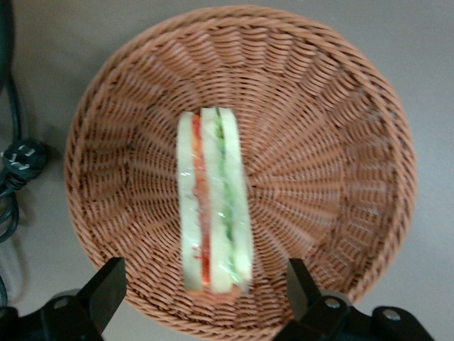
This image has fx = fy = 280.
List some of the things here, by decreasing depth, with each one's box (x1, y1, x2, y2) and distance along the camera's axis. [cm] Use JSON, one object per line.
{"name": "brown wicker basket", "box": [65, 6, 416, 340], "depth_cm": 25.9}
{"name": "wrapped sandwich", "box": [177, 107, 253, 297], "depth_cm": 19.5}

